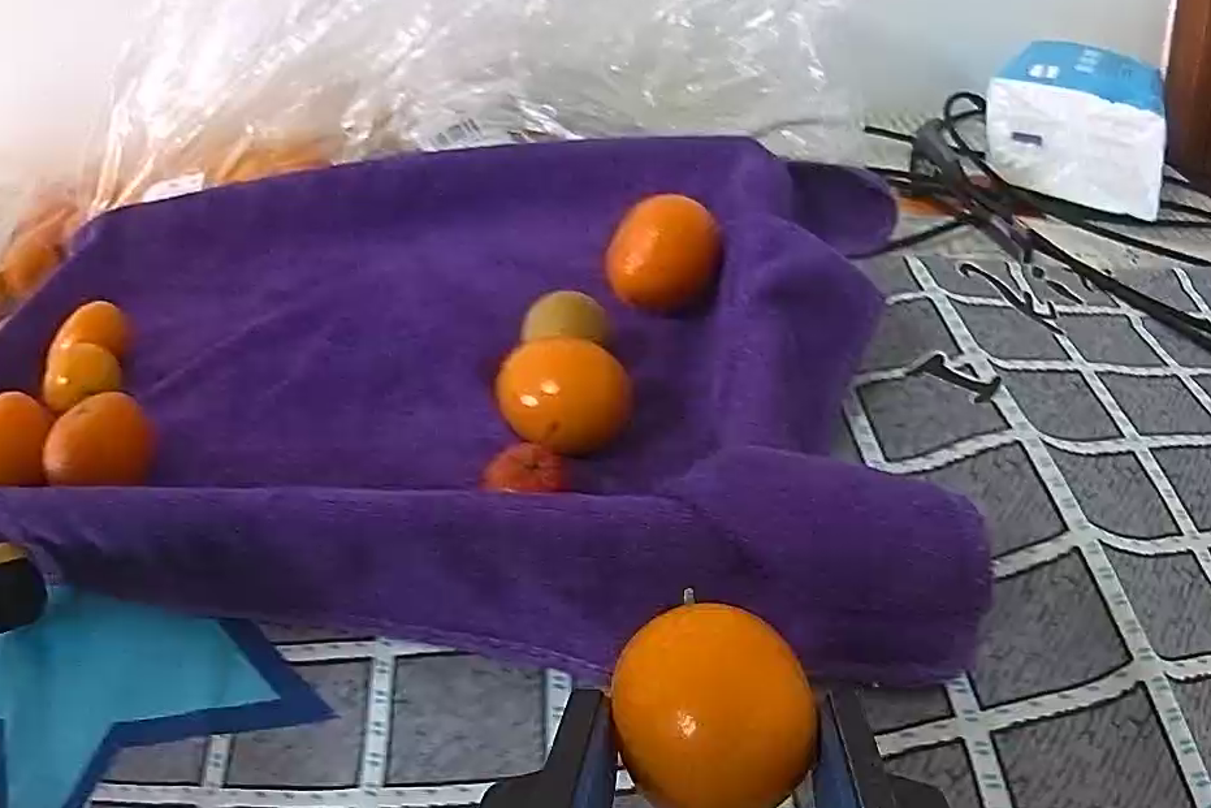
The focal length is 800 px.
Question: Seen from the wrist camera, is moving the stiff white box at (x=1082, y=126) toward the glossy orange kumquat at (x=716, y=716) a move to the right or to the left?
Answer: Left

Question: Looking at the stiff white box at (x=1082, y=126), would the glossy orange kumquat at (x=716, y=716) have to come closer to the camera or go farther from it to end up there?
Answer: Farther

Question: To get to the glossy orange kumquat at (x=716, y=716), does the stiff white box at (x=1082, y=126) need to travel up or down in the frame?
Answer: Down

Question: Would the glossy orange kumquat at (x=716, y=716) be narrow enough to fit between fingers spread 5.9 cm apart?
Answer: Yep

